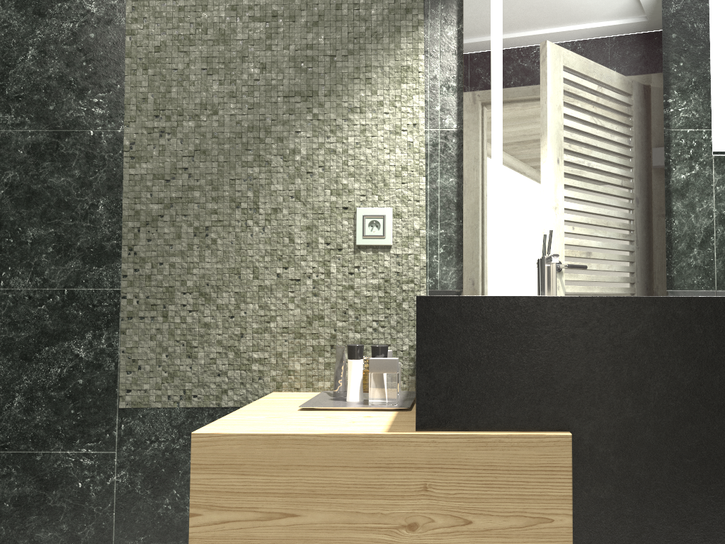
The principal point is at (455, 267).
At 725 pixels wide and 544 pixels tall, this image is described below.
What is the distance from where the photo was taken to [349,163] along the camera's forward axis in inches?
83.9

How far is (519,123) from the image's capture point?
209 cm

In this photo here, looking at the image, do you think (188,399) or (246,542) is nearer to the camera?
(246,542)

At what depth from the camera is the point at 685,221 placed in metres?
2.12

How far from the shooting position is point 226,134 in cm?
214

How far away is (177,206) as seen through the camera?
2128 mm

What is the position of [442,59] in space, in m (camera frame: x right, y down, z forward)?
(-0.04, -0.72, 2.15)

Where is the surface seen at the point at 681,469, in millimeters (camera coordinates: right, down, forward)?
(536, 480, 1466)

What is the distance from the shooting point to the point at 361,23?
216 cm

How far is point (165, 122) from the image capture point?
214 centimetres

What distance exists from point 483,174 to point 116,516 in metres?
1.68

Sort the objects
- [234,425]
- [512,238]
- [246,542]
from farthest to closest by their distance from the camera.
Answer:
[512,238]
[234,425]
[246,542]

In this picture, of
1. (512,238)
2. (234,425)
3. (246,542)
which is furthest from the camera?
(512,238)

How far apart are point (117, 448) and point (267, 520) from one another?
95cm

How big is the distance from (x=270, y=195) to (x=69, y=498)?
122cm

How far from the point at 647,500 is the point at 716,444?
212 millimetres

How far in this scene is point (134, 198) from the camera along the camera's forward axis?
2131 millimetres

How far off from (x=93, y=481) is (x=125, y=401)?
283mm

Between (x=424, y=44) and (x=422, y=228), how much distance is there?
2.11 feet

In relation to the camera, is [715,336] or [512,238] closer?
[715,336]

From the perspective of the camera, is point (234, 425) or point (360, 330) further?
point (360, 330)

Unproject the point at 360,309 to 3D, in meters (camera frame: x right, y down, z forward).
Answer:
(-0.32, 0.14, 2.10)

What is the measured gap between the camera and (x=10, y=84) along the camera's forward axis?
216 centimetres
